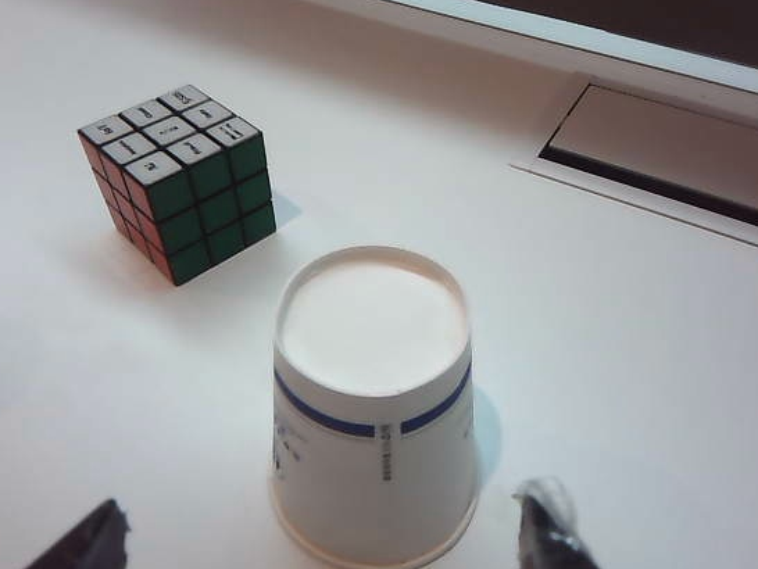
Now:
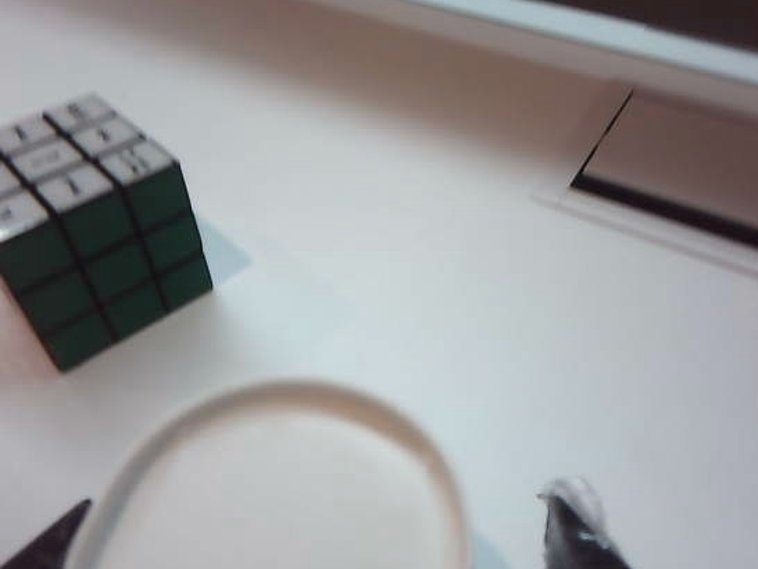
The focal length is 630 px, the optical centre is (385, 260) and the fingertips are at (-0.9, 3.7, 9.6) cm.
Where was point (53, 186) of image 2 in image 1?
[179, 148]
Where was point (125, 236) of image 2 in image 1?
[226, 185]
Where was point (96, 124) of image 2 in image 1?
[198, 106]
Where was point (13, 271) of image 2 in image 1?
[158, 205]
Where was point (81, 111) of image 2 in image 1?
[185, 97]
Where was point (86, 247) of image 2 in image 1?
[202, 191]
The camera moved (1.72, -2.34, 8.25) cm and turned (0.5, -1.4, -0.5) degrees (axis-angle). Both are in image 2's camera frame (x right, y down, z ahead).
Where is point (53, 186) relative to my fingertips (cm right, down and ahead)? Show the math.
Same point in image 1: (179, 148)
Lens distortion: small
With the camera's turn undone = (179, 148) rotated by (-0.5, 1.4, 0.5) degrees = (197, 153)
Disparity in x = 197 - 53 = 144 px
Pixels from centre = 197 - 385 = -188 px
Depth = (focal length * move right - pixels from centre * move ahead) / disparity = (630 * 1.72 - (-188) * 8.25) / 144 = (1083.6 - (-1551)) / 144 = 2634.6 / 144 = 18.3 cm
Right of the camera = (x - centre x) * depth / focal length = (53 - 385) * 18.3 / 630 = -9.6 cm
Down from the camera = (y - centre y) * depth / focal length = (186 - 260) * 18.3 / 630 = -2.1 cm
From the fingertips = (right, down, depth) - fingertips = (-9.6, -2.1, 18.3) - (-0.9, 3.7, 9.6) = (-8.7, -5.8, 8.7) cm
Between the fingers? no
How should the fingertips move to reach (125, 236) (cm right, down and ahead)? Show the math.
Same point in image 1: (226, 185)
Lens distortion: small
With the camera's turn undone = (226, 185) rotated by (-0.5, 1.4, 0.5) degrees = (243, 190)
Disparity in x = 243 - 125 = 118 px
Pixels from centre = 243 - 385 = -142 px
Depth = (focal length * move right - pixels from centre * move ahead) / disparity = (630 * 1.72 - (-142) * 8.25) / 118 = (1083.6 - (-1171.5)) / 118 = 2255.1 / 118 = 19.1 cm
Right of the camera = (x - centre x) * depth / focal length = (125 - 385) * 19.1 / 630 = -7.9 cm
Down from the camera = (y - centre y) * depth / focal length = (236 - 260) * 19.1 / 630 = -0.7 cm
From the fingertips = (right, down, depth) - fingertips = (-7.9, -0.7, 19.1) - (-0.9, 3.7, 9.6) = (-7.0, -4.4, 9.5) cm
Between the fingers? no
